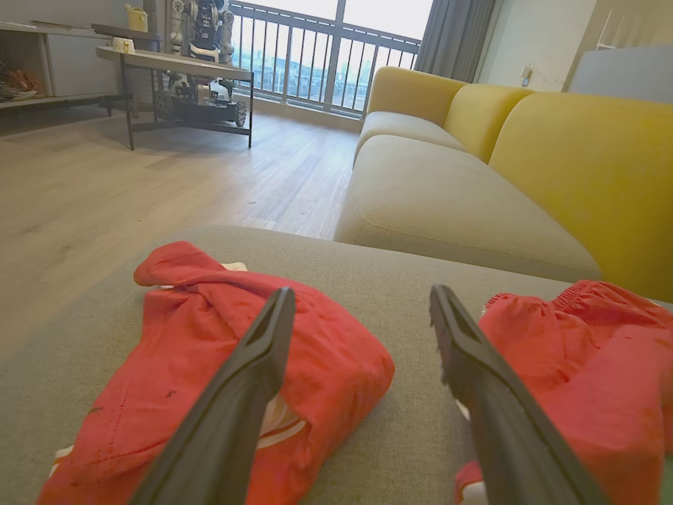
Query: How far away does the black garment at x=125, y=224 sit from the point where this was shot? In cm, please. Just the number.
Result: not in the image
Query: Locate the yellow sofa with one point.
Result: x=647, y=183
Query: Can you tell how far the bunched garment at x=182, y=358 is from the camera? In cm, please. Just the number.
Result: 22.7
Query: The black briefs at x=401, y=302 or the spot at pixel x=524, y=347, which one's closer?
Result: not in frame
